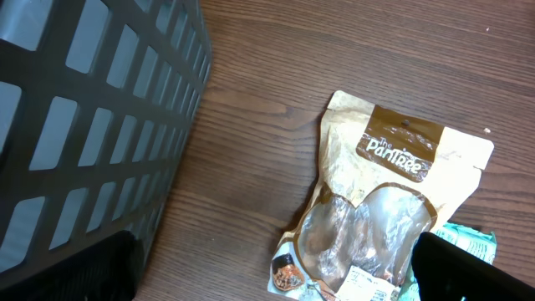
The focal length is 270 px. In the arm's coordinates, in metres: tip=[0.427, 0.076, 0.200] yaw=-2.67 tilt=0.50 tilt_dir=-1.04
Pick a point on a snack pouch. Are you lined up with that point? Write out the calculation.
Snack pouch: pixel (478, 242)
Spot straight below the gripper: (273, 190)
Gap right in the image ≈ 0.201 m
Gap up in the image ≈ -0.046 m
Image right, in the arm's axes = (cos(yaw), sin(yaw)) = (cos(-2.67), sin(-2.67)) = (-0.891, -0.454)
Image up, in the arm's axes = (-sin(yaw), cos(yaw)) = (0.454, -0.891)
Move = gap right × image right + gap up × image up = 0.201 × (-0.891, -0.454) + (-0.046) × (0.454, -0.891) = (-0.200, -0.050) m
Target = tip + move = (0.427, 0.076) + (-0.200, -0.050) = (0.227, 0.026) m
Distance to move = √((-0.200)² + (-0.050)²) = 0.206 m
Lined up (within 0.02 m)? 0.206 ≥ 0.02, so no
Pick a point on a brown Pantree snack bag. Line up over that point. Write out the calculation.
Brown Pantree snack bag: pixel (402, 164)
Spot straight below the gripper: (273, 190)
Gap right in the image ≈ 0.125 m
Gap up in the image ≈ 0.029 m
Image right, in the arm's axes = (cos(yaw), sin(yaw)) = (cos(-2.67), sin(-2.67)) = (-0.891, -0.454)
Image up, in the arm's axes = (-sin(yaw), cos(yaw)) = (0.454, -0.891)
Move = gap right × image right + gap up × image up = 0.125 × (-0.891, -0.454) + 0.029 × (0.454, -0.891) = (-0.098, -0.083) m
Target = tip + move = (0.427, 0.076) + (-0.098, -0.083) = (0.329, -0.007) m
Distance to move = √((-0.098)² + (-0.083)²) = 0.128 m
Already lined up (within 0.02 m)? 0.128 ≥ 0.02, so no
